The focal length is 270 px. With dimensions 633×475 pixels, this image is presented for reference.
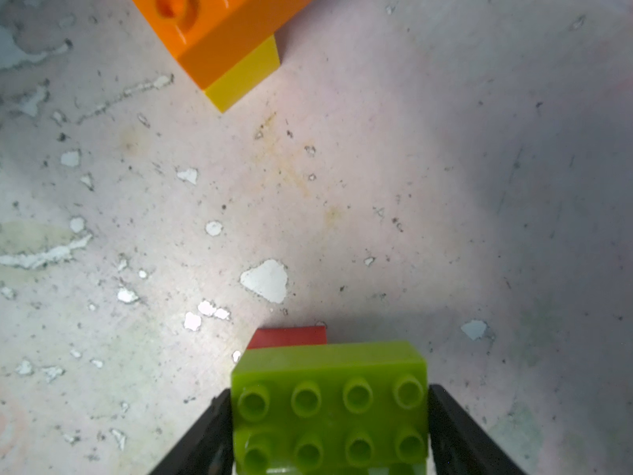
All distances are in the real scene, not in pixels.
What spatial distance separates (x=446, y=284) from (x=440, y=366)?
0.04m

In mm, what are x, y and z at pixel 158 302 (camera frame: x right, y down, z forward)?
(-71, 28, 122)

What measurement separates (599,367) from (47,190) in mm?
271

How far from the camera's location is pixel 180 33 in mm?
78

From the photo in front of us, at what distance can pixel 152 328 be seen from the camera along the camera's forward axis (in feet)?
0.40

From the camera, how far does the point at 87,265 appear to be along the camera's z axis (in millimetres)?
120

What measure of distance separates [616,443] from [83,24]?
314 mm

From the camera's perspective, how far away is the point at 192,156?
0.12m

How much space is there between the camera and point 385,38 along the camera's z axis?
120 mm

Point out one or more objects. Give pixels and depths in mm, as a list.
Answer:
- lime brick [328, 406]: 84 mm
- red brick [290, 337]: 116 mm

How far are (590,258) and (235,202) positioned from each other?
6.77 inches

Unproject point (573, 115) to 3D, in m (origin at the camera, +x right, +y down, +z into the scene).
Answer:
(0.121, -0.054, 0.124)

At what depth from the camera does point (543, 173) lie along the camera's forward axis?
0.12m

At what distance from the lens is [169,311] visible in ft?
0.40

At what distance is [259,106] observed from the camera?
120 mm
